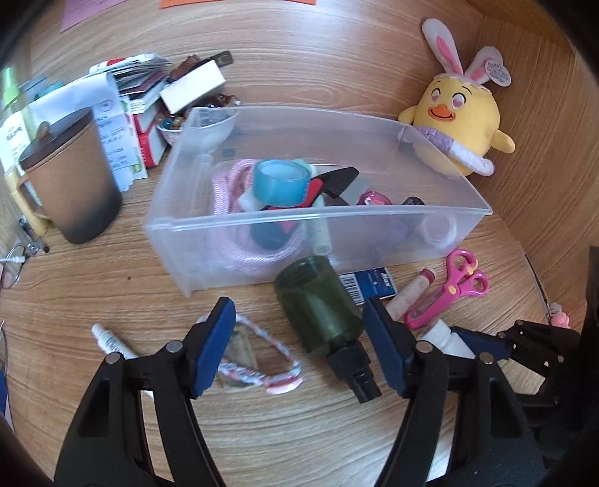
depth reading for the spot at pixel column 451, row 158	25 cm.
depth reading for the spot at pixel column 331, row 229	13 cm.
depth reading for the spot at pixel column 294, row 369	12 cm.
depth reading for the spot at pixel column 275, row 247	13 cm.
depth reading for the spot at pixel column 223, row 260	13 cm.
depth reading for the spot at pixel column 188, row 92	19 cm.
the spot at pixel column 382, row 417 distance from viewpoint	11 cm.
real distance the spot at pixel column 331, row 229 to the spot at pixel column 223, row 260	7 cm.
